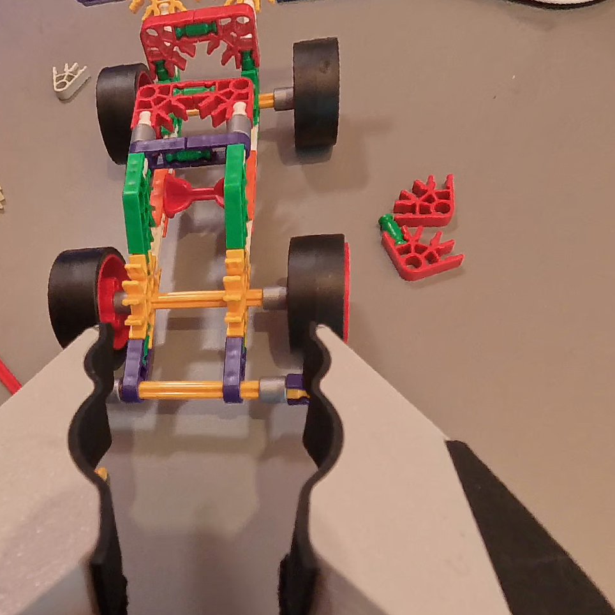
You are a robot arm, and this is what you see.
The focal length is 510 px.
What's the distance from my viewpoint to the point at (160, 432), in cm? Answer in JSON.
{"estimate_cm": 19.0}
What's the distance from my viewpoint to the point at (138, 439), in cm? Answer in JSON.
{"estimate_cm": 18.8}
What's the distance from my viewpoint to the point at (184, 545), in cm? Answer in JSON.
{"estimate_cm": 16.7}
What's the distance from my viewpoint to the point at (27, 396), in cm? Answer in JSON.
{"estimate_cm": 9.1}
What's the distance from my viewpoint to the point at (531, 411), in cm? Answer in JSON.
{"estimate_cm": 19.5}
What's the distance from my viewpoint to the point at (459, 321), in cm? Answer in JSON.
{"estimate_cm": 21.5}
